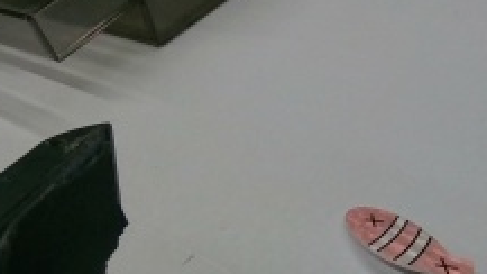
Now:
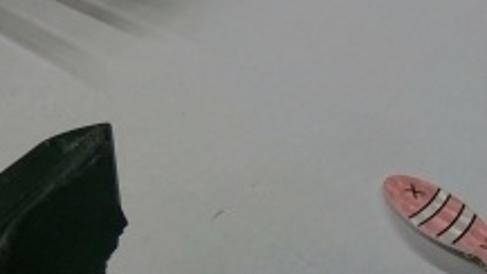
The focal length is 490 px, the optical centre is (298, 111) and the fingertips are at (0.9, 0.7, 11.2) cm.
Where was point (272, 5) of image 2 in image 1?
[239, 62]
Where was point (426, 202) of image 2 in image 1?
[385, 229]
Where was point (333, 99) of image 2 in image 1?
[297, 142]
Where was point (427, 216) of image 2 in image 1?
[385, 242]
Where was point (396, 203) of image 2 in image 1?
[356, 232]
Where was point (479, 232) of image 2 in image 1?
[434, 252]
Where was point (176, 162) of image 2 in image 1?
[149, 214]
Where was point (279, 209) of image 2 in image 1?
[247, 249]
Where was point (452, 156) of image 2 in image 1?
[411, 185]
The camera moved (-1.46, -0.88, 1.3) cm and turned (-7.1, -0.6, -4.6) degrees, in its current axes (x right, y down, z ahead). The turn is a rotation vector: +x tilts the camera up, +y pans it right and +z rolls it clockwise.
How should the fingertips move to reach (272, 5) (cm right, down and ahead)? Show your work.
Match in image 1: (239, 62)
Lens distortion: small
Without the rotation = (239, 62) rotated by (7.1, 0.6, 4.6) degrees = (250, -5)
Shift in x = 250 − 272 = -22 px
Pixels from centre = 250 − 298 = -48 px
Depth = (focal length × move right − pixels from centre × move ahead) / shift = (490 × (-1.46) − (-48) × 1.3) / (-22) = (-715.4 − (-62.4)) / (-22) = -653 / (-22) = 29.7 cm
Right of the camera = (x − centre x) × depth / focal length = (272 − 298) × 29.7 / 490 = -1.6 cm
Down from the camera = (y − centre y) × depth / focal length = (5 − 111) × 29.7 / 490 = -6.4 cm
From the fingertips = (right, down, depth) − fingertips = (-1.6, -6.4, 29.7) − (0.9, 0.7, 11.2) = (-2.5, -7.1, 18.5) cm
Between the fingers? no
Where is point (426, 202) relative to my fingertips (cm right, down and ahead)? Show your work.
Match in image 1: (385, 229)
Lens distortion: small
Without the rotation = (385, 229) rotated by (7.1, 0.6, 4.6) degrees = (381, 173)
Shift in x = 381 − 426 = -45 px
Pixels from centre = 381 − 298 = 83 px
Depth = (focal length × move right − pixels from centre × move ahead) / shift = (490 × (-1.46) − 83 × 1.3) / (-45) = (-715.4 − 107.9) / (-45) = -823.3 / (-45) = 18.3 cm
Right of the camera = (x − centre x) × depth / focal length = (426 − 298) × 18.3 / 490 = 4.8 cm
Down from the camera = (y − centre y) × depth / focal length = (202 − 111) × 18.3 / 490 = 3.4 cm
From the fingertips = (right, down, depth) − fingertips = (4.8, 3.4, 18.3) − (0.9, 0.7, 11.2) = (3.9, 2.7, 7.1) cm
Between the fingers? no
